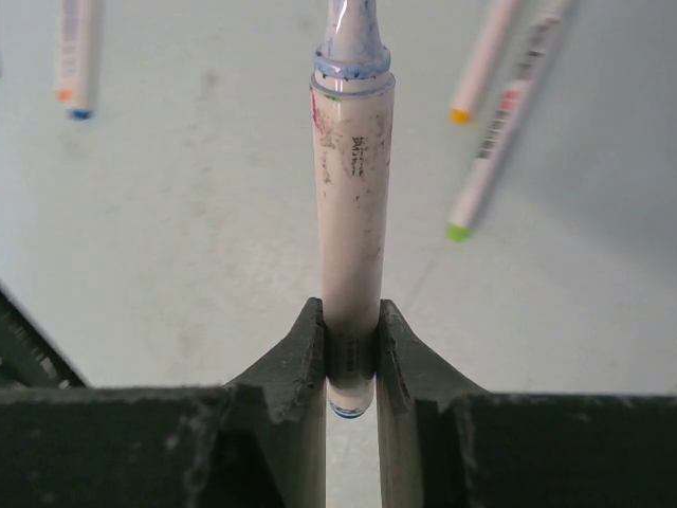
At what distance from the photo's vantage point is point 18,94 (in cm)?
36.7

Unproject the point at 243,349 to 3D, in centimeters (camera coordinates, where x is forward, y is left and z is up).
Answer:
(29.0, 5.9, -6.0)

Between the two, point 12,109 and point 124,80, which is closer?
point 124,80

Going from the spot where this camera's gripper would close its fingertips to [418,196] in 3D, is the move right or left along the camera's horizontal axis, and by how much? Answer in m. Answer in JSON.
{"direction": "right", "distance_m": 0.034}

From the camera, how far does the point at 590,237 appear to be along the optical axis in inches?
7.33

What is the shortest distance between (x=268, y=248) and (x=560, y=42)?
0.586ft

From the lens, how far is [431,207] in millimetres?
218

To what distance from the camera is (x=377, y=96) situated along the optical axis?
0.250 ft

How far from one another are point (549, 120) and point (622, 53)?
0.035 metres

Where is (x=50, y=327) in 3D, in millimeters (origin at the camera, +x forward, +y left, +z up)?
(394, 245, -63)

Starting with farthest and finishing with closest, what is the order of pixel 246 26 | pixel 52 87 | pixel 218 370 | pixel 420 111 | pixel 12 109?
pixel 12 109 → pixel 52 87 → pixel 218 370 → pixel 246 26 → pixel 420 111

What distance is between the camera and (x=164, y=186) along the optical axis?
0.996 ft

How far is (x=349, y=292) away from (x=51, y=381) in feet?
1.314

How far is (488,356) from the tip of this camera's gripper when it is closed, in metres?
0.098

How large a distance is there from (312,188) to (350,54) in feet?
0.581

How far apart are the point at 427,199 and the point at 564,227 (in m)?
0.062

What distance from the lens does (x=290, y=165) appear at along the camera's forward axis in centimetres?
25.4

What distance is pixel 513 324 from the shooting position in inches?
8.13

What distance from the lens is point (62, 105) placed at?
34.3 centimetres

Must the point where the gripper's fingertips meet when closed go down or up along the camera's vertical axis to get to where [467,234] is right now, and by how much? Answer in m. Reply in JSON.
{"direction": "up", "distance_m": 0.027}

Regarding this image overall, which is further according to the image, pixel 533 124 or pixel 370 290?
pixel 533 124

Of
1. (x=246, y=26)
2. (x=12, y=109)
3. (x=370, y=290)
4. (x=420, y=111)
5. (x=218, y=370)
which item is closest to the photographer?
(x=370, y=290)

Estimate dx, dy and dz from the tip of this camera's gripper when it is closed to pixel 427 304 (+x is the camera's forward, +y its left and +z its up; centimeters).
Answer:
(7.7, -4.0, -0.7)

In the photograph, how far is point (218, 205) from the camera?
0.928ft

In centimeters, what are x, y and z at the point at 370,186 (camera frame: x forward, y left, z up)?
(8.6, -0.6, 1.3)

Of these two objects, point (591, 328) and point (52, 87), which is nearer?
point (591, 328)

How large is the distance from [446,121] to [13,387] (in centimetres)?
45.7
